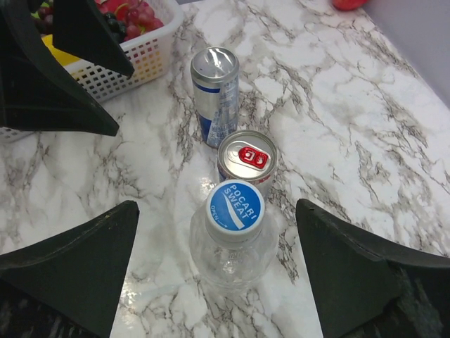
(1) how far left-right is the bottle seen at column 232, row 261 relative to the hand
Use a full sentence.
Solution: The arm's lateral step to align the jaws with the bottle seen at column 232, row 261 is 0.009 m to the right.
